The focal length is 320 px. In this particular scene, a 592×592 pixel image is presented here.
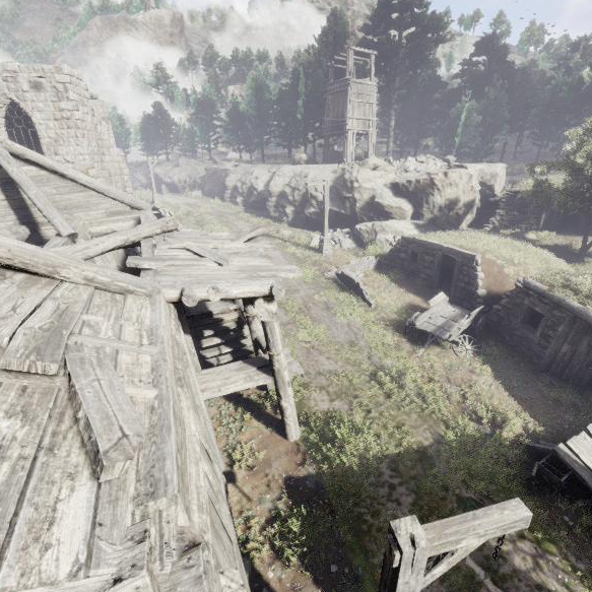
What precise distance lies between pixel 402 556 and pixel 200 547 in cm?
182

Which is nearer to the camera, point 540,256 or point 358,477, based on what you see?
point 358,477

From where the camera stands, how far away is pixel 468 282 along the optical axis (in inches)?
602

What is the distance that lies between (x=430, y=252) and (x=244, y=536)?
15.2 metres

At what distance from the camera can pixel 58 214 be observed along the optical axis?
34.4 ft

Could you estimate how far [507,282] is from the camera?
577 inches

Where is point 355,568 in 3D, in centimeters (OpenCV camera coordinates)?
(125, 566, 672)

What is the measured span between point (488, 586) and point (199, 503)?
697cm

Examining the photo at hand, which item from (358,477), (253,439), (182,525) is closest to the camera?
(182,525)

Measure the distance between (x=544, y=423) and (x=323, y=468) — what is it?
7.15 m

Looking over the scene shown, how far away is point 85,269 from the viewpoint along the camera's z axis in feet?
17.7

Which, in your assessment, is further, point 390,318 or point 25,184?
point 390,318

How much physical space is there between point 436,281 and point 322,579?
46.9 ft

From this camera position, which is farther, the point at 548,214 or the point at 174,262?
the point at 548,214

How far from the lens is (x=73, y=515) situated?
233cm

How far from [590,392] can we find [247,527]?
1147cm

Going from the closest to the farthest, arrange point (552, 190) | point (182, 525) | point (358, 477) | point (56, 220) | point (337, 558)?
point (182, 525) < point (337, 558) < point (358, 477) < point (56, 220) < point (552, 190)

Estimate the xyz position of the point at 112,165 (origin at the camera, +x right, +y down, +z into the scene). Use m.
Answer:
(-11.87, -8.48, 21.40)

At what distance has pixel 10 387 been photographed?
10.0 feet

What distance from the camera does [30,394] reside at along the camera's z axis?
10.1ft

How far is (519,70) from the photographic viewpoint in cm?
3386

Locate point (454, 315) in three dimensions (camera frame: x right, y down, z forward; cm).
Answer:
(694, 85, 1401)

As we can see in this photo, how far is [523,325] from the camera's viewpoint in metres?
12.8
